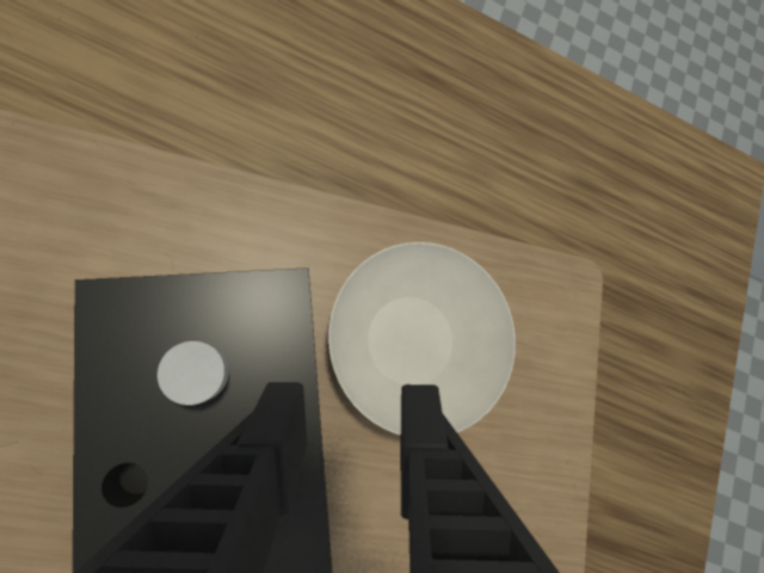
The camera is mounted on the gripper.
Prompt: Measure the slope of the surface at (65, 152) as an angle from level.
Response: Around 0°.

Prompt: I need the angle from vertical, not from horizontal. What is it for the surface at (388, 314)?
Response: Around 90°.

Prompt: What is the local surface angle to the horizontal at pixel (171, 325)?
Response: Around 0°.

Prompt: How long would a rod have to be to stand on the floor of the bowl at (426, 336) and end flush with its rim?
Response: Around 36 millimetres.

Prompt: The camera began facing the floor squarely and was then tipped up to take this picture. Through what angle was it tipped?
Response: Around 17°.

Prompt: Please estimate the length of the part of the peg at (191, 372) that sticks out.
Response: Around 25 millimetres.

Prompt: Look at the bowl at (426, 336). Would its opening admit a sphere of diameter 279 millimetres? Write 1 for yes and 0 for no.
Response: 0

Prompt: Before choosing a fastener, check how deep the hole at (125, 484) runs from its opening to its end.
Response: Around 29 millimetres.

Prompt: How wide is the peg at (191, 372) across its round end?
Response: Around 32 millimetres.

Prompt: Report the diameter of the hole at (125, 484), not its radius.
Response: Around 22 millimetres.

